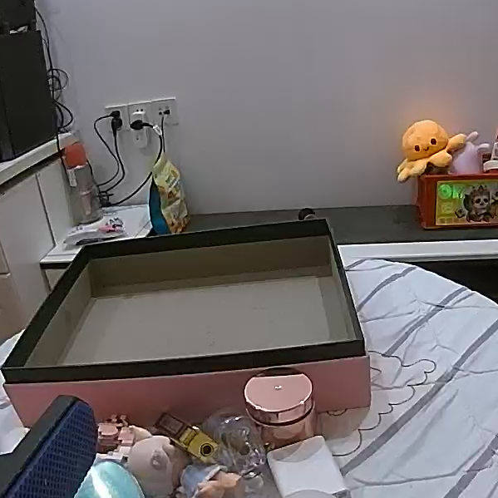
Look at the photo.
Tell me which of the plush doll @ (426, 145) and the rose-gold jar sits nearer to the lens.
Answer: rose-gold jar
Judging by the image, how wide do you think the rose-gold jar is, in cm? No need to be exact. Just the number.
Answer: 4
What's the 3D distance the rose-gold jar @ (278, 397) to the plush doll @ (426, 145), in cm? No need to be exact. Just the number.
Answer: 113
